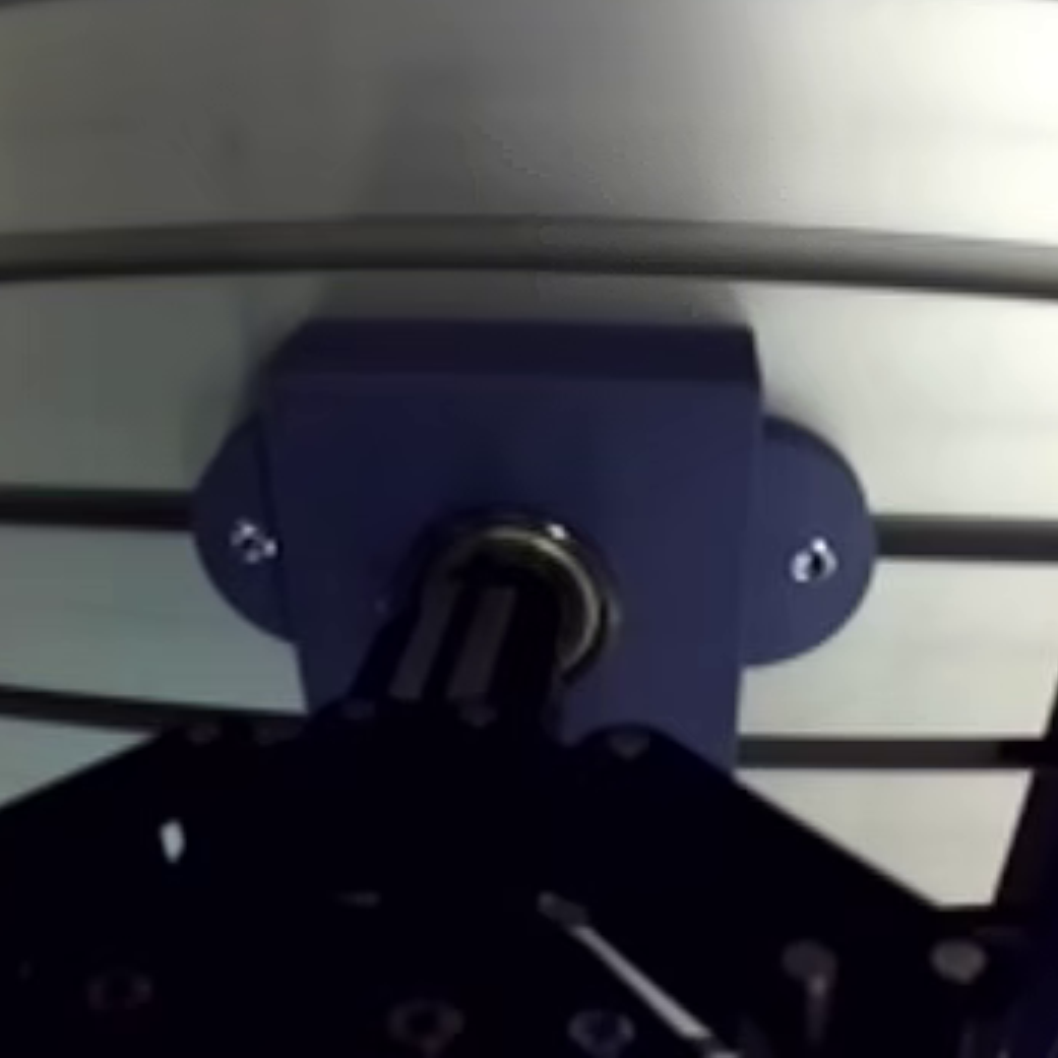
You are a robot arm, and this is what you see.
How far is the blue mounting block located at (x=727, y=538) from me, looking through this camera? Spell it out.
Eighteen centimetres
